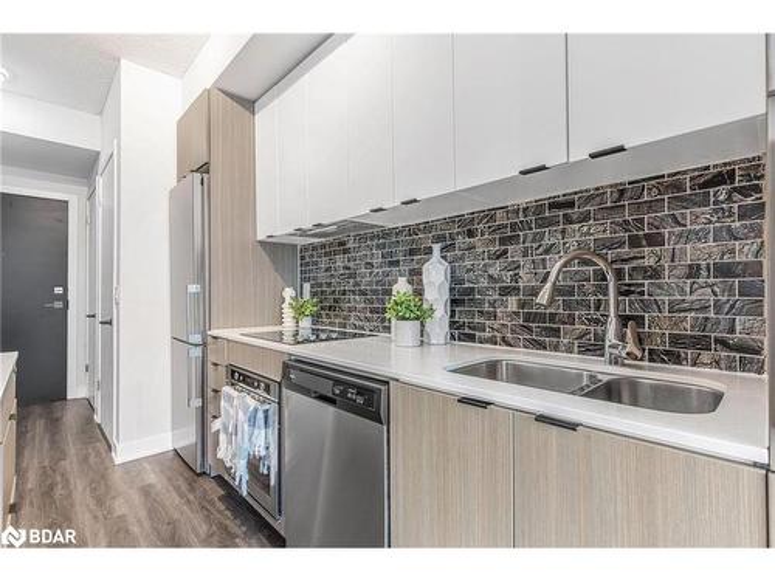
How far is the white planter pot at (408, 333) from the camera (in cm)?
170.6
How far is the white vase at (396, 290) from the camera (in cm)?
190.0
